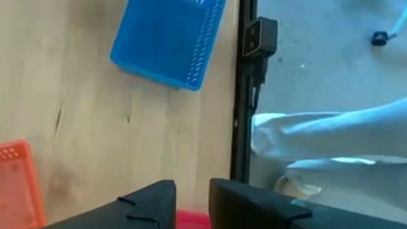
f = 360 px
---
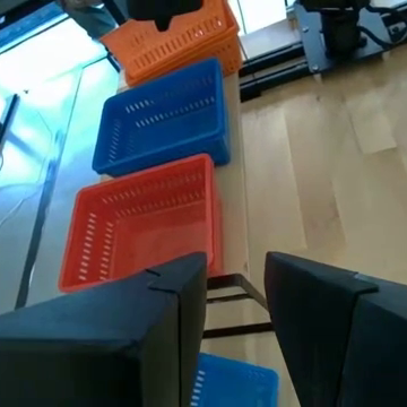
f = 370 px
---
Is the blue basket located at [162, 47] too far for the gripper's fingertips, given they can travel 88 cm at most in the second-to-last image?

no

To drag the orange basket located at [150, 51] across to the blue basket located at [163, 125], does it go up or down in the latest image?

down

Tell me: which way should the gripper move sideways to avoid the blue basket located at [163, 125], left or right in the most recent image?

right

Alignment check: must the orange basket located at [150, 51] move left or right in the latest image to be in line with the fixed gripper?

right

